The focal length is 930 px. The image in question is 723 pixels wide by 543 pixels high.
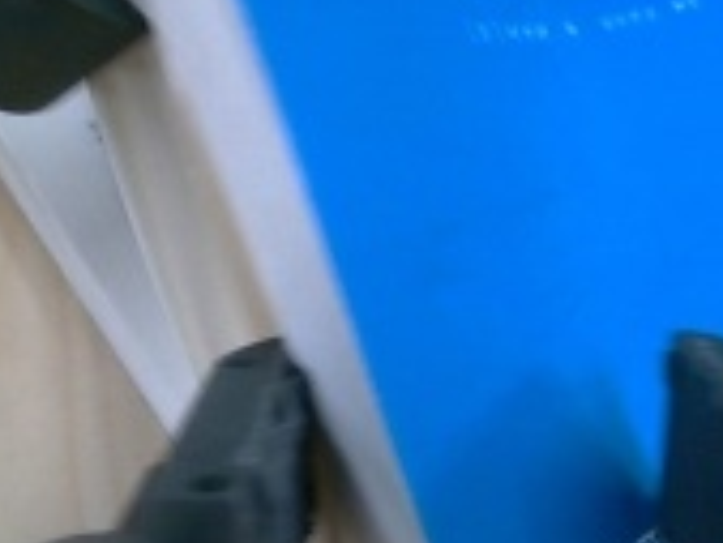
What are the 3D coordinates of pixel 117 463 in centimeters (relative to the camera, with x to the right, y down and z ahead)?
(-3.6, 2.9, 13.8)

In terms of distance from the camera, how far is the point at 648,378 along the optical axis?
0.395 ft

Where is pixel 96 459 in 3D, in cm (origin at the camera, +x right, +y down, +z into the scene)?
(-3.9, 2.8, 13.8)

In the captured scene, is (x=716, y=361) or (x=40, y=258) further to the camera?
(x=40, y=258)

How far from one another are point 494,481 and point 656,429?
2.8 centimetres

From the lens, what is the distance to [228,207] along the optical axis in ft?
0.341

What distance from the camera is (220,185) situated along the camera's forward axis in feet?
0.339

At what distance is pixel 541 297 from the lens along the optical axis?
123mm

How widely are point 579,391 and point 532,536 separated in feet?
0.078

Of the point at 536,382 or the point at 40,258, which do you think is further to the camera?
the point at 40,258

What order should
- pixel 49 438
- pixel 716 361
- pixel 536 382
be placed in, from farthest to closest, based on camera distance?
pixel 49 438
pixel 536 382
pixel 716 361

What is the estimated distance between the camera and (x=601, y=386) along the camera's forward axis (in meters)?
0.115

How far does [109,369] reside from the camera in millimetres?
147

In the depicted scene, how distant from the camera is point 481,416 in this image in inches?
4.08

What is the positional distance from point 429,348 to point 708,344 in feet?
0.101

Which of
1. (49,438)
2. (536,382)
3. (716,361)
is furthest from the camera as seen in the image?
(49,438)

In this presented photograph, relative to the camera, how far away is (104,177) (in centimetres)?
16.8

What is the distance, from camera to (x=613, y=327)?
12.5 cm

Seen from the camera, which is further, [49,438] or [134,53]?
[49,438]

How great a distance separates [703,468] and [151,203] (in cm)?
6.8

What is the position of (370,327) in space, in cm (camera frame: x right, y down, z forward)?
(0.1, 0.6, 10.5)

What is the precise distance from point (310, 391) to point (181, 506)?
0.031 m

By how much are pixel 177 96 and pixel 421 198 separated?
0.036m
